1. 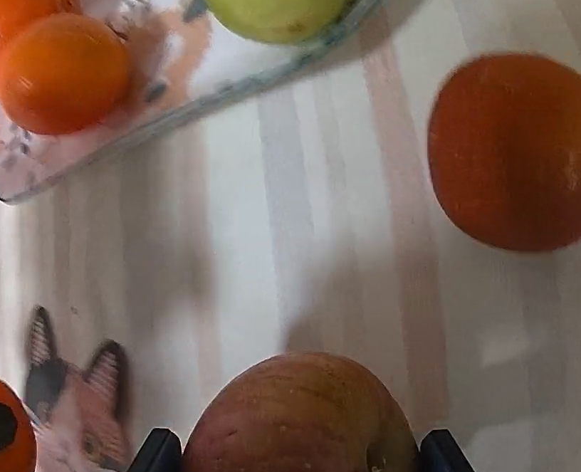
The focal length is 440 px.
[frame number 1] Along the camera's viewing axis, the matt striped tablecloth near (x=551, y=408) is 115mm out.
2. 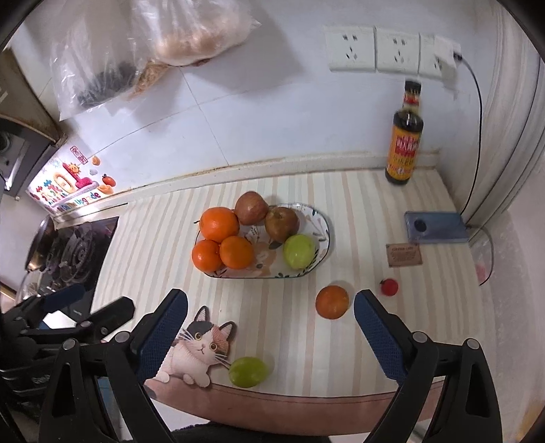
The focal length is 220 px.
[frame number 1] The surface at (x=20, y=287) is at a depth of 235mm.
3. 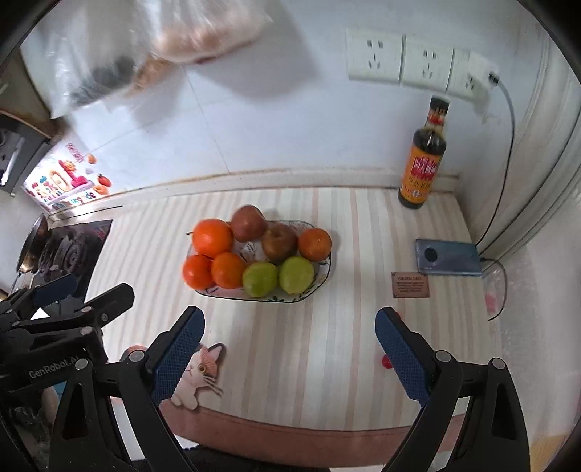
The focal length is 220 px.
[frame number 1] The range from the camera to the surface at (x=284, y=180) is 166mm.
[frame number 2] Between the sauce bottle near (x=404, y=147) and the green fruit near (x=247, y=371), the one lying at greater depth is the sauce bottle.
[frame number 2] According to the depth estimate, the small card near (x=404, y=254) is 356mm from the camera.
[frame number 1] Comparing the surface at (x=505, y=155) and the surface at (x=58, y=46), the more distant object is the surface at (x=58, y=46).
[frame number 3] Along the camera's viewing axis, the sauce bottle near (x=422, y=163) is 326mm out.
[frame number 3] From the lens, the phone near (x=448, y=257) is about 359mm away.
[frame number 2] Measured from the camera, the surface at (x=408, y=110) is 308mm away.
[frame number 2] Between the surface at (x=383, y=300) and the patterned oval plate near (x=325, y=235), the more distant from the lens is the patterned oval plate near (x=325, y=235).
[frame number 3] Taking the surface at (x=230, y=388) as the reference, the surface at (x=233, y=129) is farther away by 74mm.
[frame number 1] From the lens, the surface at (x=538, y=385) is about 119mm away.
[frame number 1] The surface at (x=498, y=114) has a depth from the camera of 91mm.
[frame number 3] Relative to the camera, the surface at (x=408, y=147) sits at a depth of 372mm.
